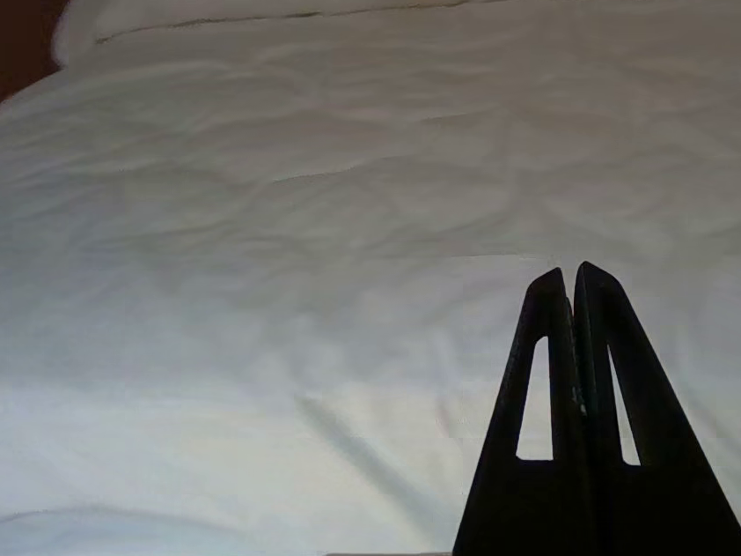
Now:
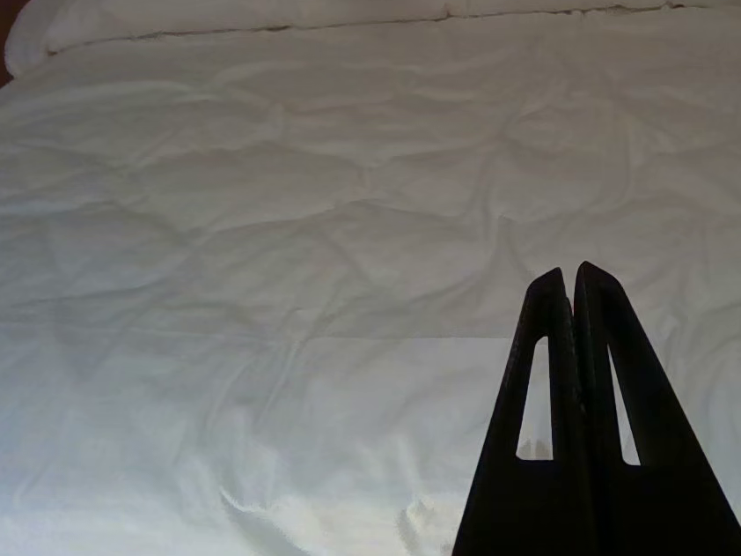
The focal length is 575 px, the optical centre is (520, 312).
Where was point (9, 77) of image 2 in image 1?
[58, 66]
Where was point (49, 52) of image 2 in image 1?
[98, 40]
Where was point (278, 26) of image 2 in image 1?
[306, 13]
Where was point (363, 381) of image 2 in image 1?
[406, 292]
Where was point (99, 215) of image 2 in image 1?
[162, 171]
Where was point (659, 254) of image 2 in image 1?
[660, 193]
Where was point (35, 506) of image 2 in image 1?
[134, 394]
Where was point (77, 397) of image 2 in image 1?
[162, 310]
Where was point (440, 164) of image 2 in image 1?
[463, 125]
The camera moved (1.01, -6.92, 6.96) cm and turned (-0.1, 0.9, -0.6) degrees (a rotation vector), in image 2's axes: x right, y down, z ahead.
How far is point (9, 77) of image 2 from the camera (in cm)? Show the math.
Same point in image 1: (58, 66)
Lens distortion: small
With the camera's turn undone = (58, 66) rotated by (0.1, -0.9, 0.6) degrees = (45, 57)
Disparity in x = 45 - 9 = 36 px
Pixels from centre = 45 - 520 = -475 px
Depth = (focal length · move right - pixels from centre · move ahead) / disparity = (575 · 1.01 - (-475) · 6.96) / 36 = (580.75 - (-3306)) / 36 = 3886.75 / 36 = 108.0 cm
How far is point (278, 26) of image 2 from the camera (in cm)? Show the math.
Same point in image 1: (306, 13)
Lens distortion: small
With the camera's turn undone = (306, 13) rotated by (0.1, -0.9, 0.6) degrees = (299, 8)
Disparity in x = 299 - 278 = 21 px
Pixels from centre = 299 - 520 = -221 px
Depth = (focal length · move right - pixels from centre · move ahead) / disparity = (575 · 1.01 - (-221) · 6.96) / 21 = (580.75 - (-1538.16)) / 21 = 2118.91 / 21 = 100.9 cm
